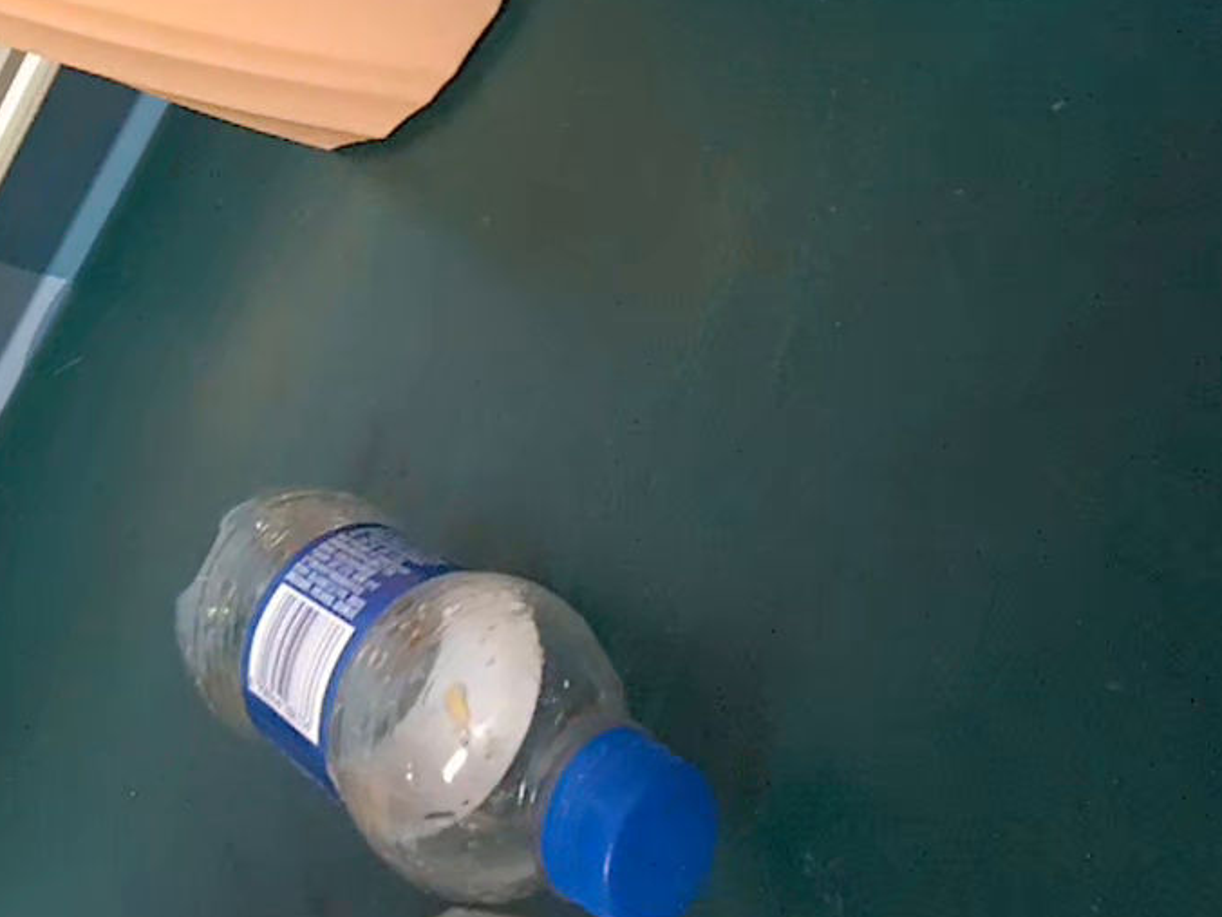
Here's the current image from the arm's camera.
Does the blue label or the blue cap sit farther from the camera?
the blue label
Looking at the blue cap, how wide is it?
Something like 3.2cm.
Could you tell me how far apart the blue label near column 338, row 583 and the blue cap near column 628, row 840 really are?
Just about 9.2cm.
